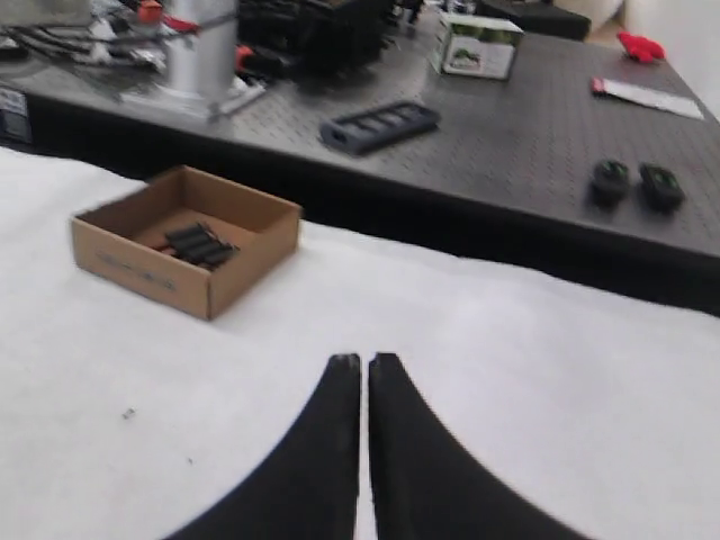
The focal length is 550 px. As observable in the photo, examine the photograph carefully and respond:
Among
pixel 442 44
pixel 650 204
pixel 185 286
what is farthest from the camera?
pixel 442 44

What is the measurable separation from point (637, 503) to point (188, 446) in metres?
0.292

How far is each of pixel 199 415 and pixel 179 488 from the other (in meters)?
0.055

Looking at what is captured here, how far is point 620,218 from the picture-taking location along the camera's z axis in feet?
1.999

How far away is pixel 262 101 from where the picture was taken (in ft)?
2.530

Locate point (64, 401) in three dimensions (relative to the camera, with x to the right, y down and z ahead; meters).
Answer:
(-0.202, 0.105, 0.374)

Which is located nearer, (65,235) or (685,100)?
(65,235)

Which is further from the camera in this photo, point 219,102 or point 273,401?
point 219,102

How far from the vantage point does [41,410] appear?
36.5 centimetres

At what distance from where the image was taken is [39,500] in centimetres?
31.3

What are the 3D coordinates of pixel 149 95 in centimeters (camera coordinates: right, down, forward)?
(-28.0, -19.4, 71.9)

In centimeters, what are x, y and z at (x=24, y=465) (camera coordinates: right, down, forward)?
(-20.3, 13.1, 33.0)

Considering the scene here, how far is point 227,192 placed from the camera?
580 mm

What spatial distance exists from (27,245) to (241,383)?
0.264m

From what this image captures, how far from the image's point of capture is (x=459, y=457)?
8.1 cm

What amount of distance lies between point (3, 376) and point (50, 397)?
4.0 cm

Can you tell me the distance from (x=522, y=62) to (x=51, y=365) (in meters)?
1.073

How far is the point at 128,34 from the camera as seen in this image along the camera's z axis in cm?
77.5

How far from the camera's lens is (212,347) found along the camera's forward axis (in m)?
0.435

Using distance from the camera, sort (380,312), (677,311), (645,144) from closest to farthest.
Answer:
1. (380,312)
2. (677,311)
3. (645,144)

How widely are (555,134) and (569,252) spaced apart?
0.281 meters

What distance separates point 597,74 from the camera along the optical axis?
1175 mm

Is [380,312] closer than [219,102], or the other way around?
[380,312]
